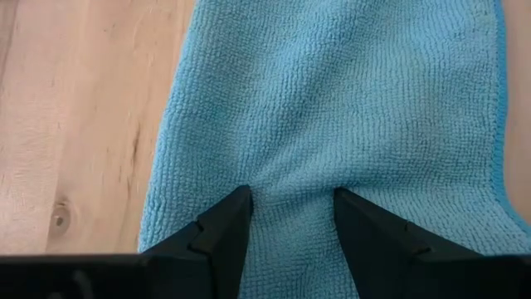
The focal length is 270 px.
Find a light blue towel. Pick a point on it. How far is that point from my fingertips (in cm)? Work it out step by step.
Where the fingertips would meet: pixel (292, 199), depth ≈ 11.0 cm
Light blue towel: pixel (338, 92), depth ≈ 11.4 cm
Ahead = object depth - fingertip depth = 11.4 - 11.0 = 0.4 cm
Right of the fingertips ≈ 2.0 cm
Down from the fingertips ≈ -4.4 cm
Total distance = √(ahead² + right² + down²) = √(0.4² + 2.0² + (-4.4)²) = 4.8 cm
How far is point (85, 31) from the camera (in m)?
0.126
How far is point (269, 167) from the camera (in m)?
0.109
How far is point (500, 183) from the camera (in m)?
0.105
